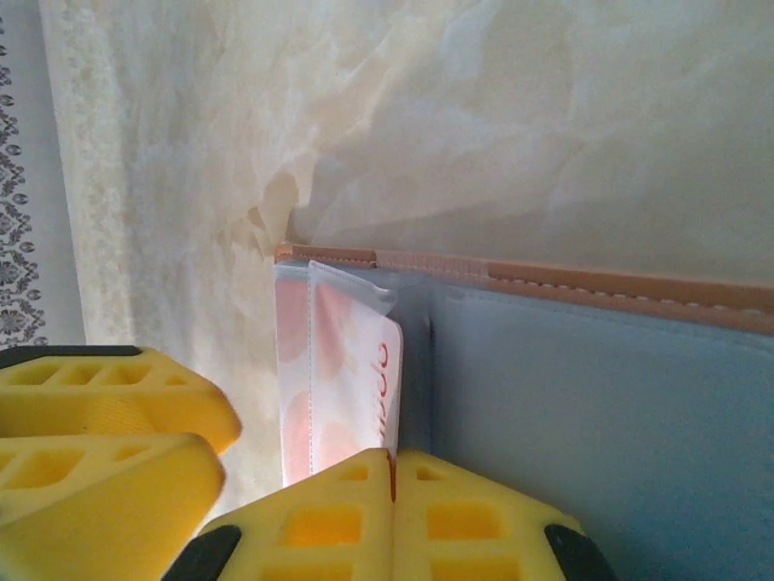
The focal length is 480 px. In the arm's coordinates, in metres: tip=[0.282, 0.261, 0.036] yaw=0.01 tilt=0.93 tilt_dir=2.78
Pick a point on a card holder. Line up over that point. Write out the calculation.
Card holder: at (627, 416)
Where the gripper would land: (446, 451)
Gap right in the image: about 0.037 m
Gap up in the image: about 0.021 m
Image right, in the arm's axes = (cos(yaw), sin(yaw)) = (cos(0.01), sin(0.01)) = (1.000, 0.010)
Image up, in the arm's axes = (-sin(yaw), cos(yaw)) = (-0.010, 1.000)
Move = gap right * image right + gap up * image up = 0.037 * (1.000, 0.010) + 0.021 * (-0.010, 1.000) = (0.037, 0.021) m
Target = tip + move = (0.282, 0.261) + (0.037, 0.021) = (0.319, 0.282) m
Distance to move = sqrt(0.037^2 + 0.021^2) = 0.043 m
Already lined up (within 0.02 m)? 0.043 >= 0.02, so no
